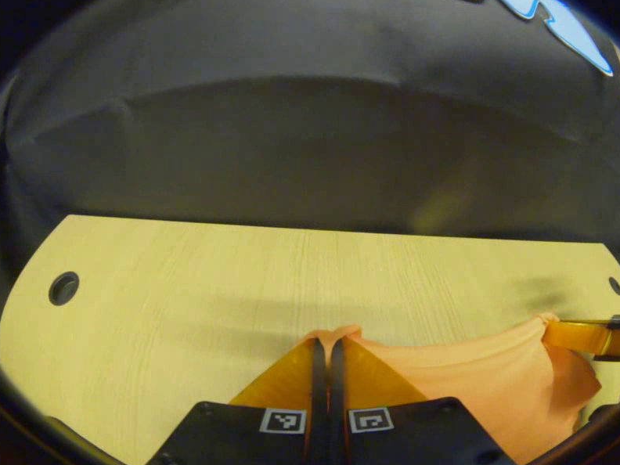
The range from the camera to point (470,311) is 21.5 cm.
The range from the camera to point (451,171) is 26.2 cm.
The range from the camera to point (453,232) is 32.0 cm.
